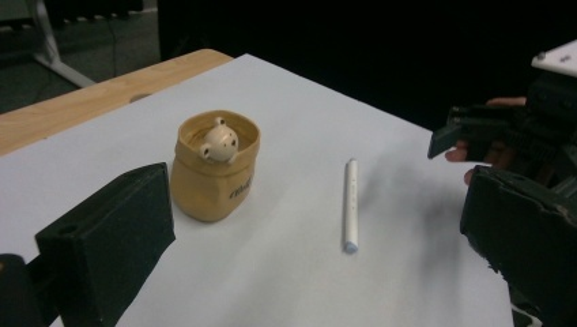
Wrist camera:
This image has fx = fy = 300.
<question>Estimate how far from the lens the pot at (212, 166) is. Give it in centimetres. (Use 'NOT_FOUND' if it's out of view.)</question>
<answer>The pot at (212, 166) sits about 24.2 centimeters away.</answer>
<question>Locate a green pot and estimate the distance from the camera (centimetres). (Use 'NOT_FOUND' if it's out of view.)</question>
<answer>NOT_FOUND</answer>
